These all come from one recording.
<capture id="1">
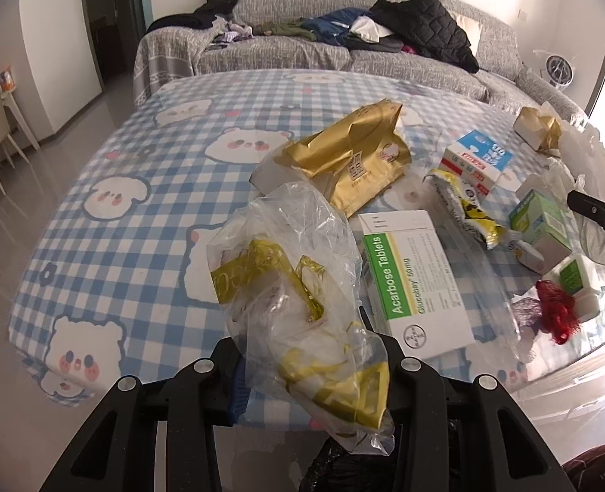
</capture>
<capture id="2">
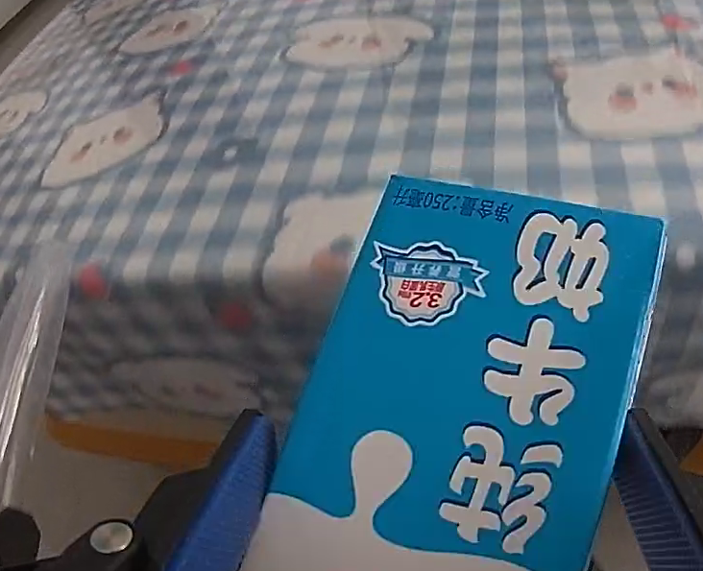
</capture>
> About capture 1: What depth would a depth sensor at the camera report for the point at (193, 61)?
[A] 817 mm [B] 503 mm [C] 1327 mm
[A]
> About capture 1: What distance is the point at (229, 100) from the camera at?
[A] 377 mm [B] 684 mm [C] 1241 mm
[A]
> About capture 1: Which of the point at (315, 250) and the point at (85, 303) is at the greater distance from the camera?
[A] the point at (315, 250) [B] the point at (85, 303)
[B]
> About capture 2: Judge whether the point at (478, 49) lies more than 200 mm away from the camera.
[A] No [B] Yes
[B]
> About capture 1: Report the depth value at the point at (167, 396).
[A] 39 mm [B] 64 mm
[B]
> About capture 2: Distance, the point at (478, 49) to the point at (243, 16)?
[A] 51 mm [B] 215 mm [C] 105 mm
[B]
